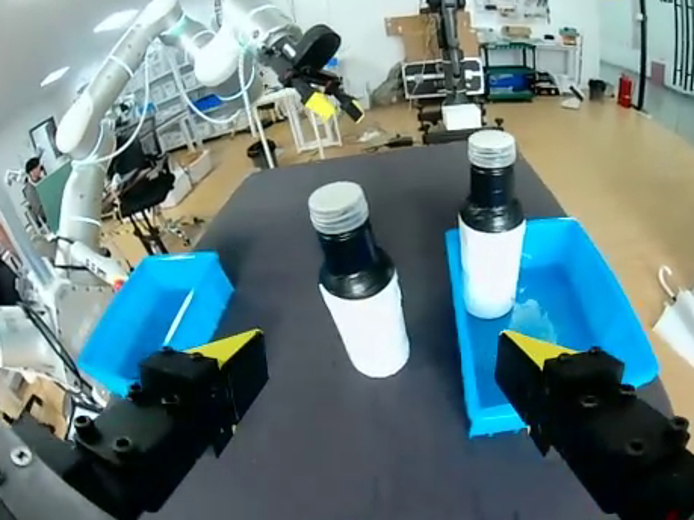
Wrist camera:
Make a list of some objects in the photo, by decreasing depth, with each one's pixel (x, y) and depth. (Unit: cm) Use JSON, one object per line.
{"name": "cardboard box", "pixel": [419, 34], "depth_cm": 350.6}
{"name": "black trash can", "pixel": [596, 86], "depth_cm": 335.7}
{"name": "white stool", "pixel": [310, 133], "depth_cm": 314.7}
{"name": "red fire extinguisher", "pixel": [625, 82], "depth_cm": 302.3}
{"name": "black trash can", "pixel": [256, 151], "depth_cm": 250.6}
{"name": "black office chair", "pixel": [142, 189], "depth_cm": 157.0}
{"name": "blue plastic bin", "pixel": [174, 301], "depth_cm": 40.8}
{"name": "blue plastic bin", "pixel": [567, 295], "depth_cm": 34.1}
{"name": "black bottle", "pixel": [492, 218], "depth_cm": 27.1}
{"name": "black bottle", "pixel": [359, 286], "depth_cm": 23.2}

